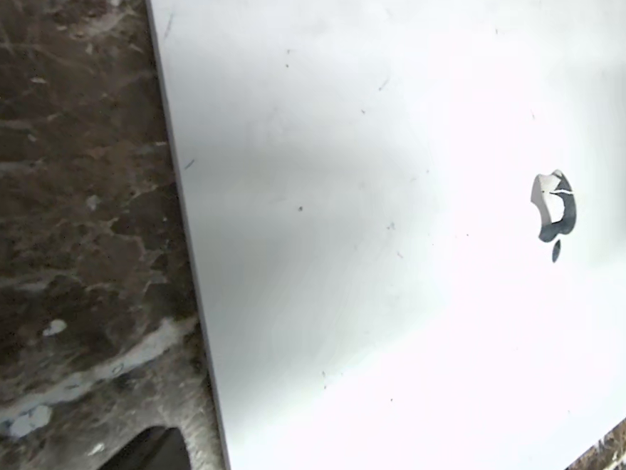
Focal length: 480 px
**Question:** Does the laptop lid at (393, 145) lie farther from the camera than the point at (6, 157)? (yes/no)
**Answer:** yes

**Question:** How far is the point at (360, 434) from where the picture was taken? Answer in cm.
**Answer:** 17.0

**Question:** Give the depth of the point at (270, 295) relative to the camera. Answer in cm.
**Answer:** 15.6

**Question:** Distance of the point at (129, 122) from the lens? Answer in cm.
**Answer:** 14.7

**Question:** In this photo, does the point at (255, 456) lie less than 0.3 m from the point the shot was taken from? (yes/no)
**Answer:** yes

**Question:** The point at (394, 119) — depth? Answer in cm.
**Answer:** 17.3

